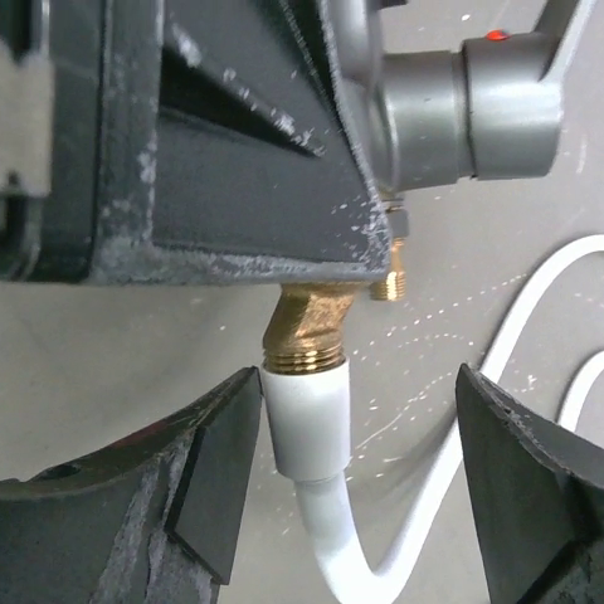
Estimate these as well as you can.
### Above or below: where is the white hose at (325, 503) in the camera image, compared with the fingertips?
below

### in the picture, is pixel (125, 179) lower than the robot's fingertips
no

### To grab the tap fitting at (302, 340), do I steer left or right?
left

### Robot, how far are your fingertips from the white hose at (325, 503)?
4.0cm

